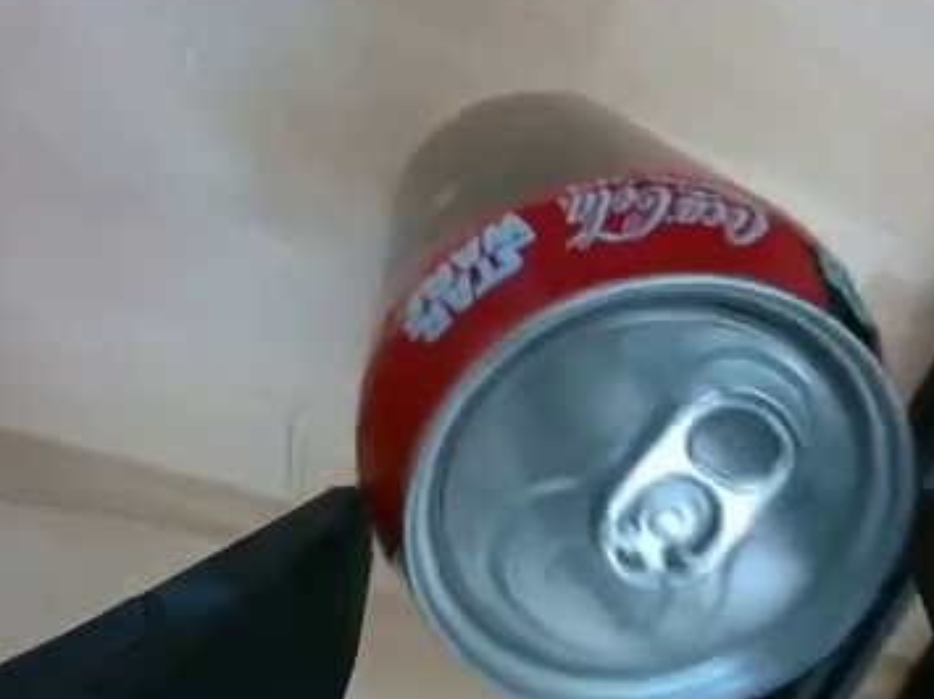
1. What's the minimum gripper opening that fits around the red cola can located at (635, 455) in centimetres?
about 6.7 cm
